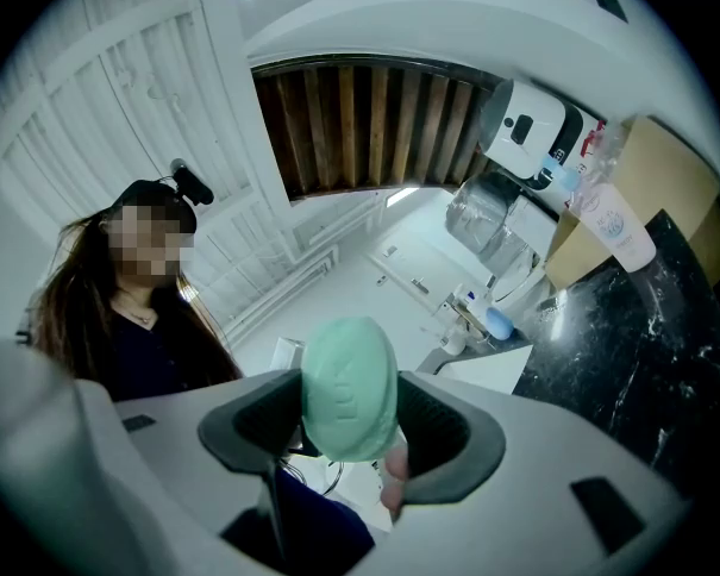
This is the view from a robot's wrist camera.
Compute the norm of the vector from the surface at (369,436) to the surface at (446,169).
2.46 meters
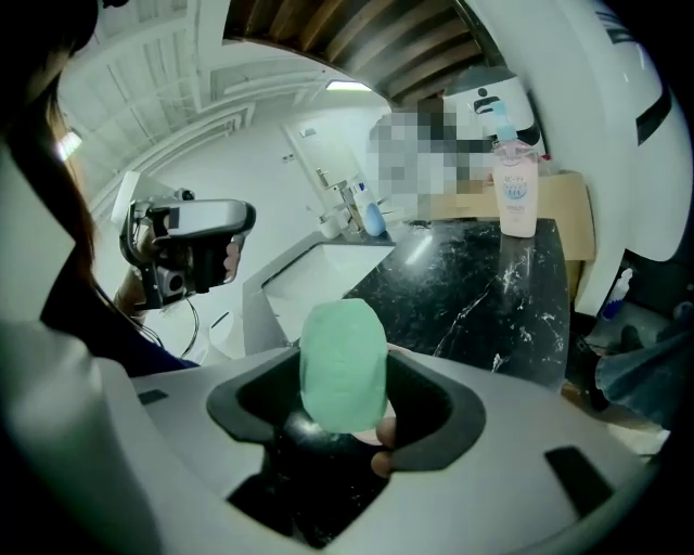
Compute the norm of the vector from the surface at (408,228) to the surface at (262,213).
2.23 meters
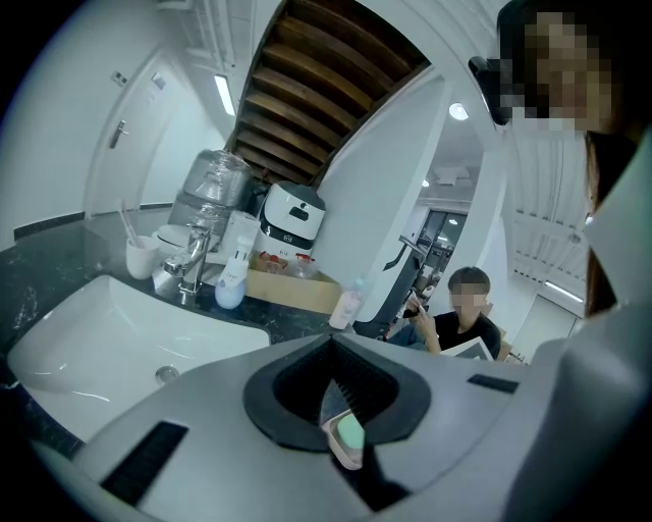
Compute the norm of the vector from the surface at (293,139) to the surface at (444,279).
2.22 meters
